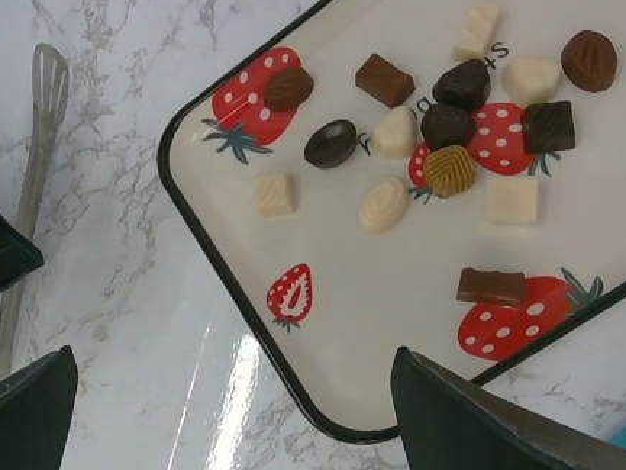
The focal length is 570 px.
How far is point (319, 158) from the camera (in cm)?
36.6
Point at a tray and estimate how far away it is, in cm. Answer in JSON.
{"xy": [622, 195], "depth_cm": 31.7}
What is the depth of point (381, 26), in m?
0.383
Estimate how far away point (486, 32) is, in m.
0.347
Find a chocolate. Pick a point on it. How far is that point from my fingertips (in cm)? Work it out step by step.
Where the fingertips would meet: pixel (231, 366), depth ≈ 14.9 cm
Chocolate: pixel (380, 79), depth ≈ 36.4 cm
Forward = object depth - fingertip depth = 36.4 - 14.9 = 21.5 cm
Right of the fingertips ≈ 9.4 cm
Down from the fingertips ≈ -15.5 cm
Total distance = sqrt(forward^2 + right^2 + down^2) = sqrt(21.5^2 + 9.4^2 + (-15.5)^2) = 28.1 cm
